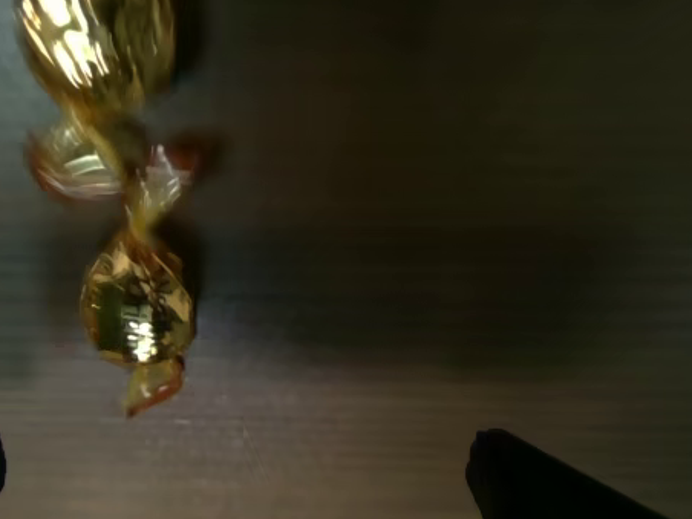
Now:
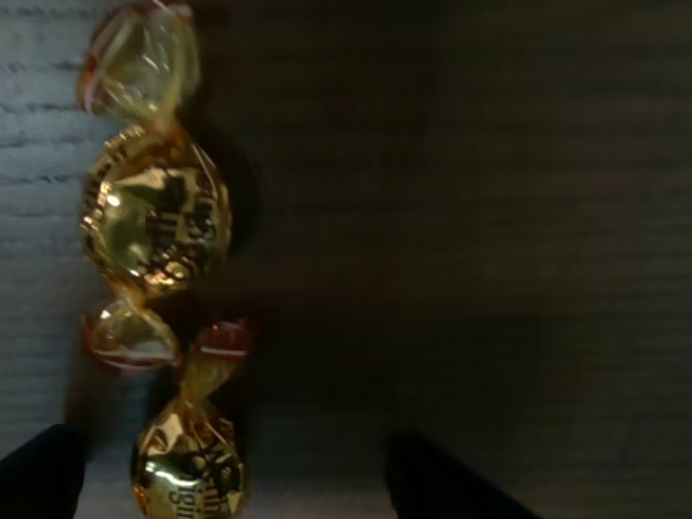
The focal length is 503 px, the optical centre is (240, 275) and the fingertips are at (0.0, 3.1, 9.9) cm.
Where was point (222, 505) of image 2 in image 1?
[167, 334]
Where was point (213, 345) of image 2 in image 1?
[156, 164]
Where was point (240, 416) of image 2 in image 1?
[190, 257]
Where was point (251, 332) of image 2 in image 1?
[197, 151]
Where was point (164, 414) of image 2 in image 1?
[111, 243]
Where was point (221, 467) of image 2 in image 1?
[166, 295]
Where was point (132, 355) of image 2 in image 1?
[78, 180]
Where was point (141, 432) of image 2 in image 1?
[89, 264]
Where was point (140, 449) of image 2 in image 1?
[86, 278]
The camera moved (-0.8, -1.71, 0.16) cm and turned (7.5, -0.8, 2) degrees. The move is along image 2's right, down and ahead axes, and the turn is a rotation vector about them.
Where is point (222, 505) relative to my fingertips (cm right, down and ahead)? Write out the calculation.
In image 1: (167, 334)
Lens distortion: small
Without the rotation = (167, 334) rotated by (-7.5, 0.8, -2) degrees = (176, 404)
Shift in y = 404 - 505 = -101 px
Pixels from centre = 404 - 275 = 129 px
Depth = (focal length * move down - pixels from centre * move ahead) / shift = (503 * (-1.71) - 129 * 0.16) / (-101) = (-860.13 - 20.64) / (-101) = -880.77 / (-101) = 8.7 cm
Right of the camera = (x - centre x) * depth / focal length = (222 - 240) * 8.7 / 503 = -0.3 cm
Down from the camera = (y - centre y) * depth / focal length = (505 - 275) * 8.7 / 503 = 4.0 cm
Offset = (right, down, depth) - fingertips = (-0.3, 4.0, 8.7) - (0.0, 3.1, 9.9) = (-0.3, 0.9, -1.2) cm
Would the fingertips close on that exact spot? yes
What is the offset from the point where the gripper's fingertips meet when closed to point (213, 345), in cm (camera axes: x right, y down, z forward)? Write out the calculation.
In image 1: (156, 164)
Lens distortion: small
Without the rotation = (156, 164) rotated by (-7.5, 0.8, -2) degrees = (162, 234)
Shift in y = 234 - 345 = -111 px
Pixels from centre = 234 - 275 = -41 px
Depth = (focal length * move down - pixels from centre * move ahead) / shift = (503 * (-1.71) - (-41) * 0.16) / (-111) = (-860.13 - (-6.56)) / (-111) = -853.57 / (-111) = 7.7 cm
Right of the camera = (x - centre x) * depth / focal length = (213 - 240) * 7.7 / 503 = -0.4 cm
Down from the camera = (y - centre y) * depth / focal length = (345 - 275) * 7.7 / 503 = 1.1 cm
Offset = (right, down, depth) - fingertips = (-0.4, 1.1, 7.7) - (0.0, 3.1, 9.9) = (-0.4, -2.0, -2.2) cm
Would the fingertips close on that exact spot? no
